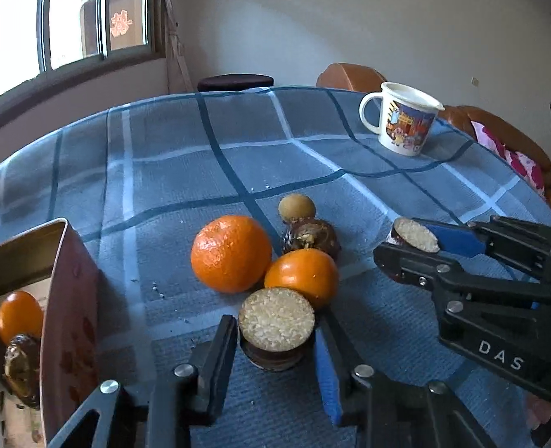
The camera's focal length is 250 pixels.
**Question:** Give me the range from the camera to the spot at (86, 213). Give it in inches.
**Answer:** about 8 inches

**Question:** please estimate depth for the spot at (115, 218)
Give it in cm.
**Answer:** about 19 centimeters

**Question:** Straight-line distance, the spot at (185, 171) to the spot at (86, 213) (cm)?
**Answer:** about 11 centimeters

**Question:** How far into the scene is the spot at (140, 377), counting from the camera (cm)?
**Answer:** about 10 centimeters

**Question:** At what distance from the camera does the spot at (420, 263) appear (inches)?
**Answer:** about 4 inches

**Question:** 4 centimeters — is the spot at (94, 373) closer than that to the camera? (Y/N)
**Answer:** N

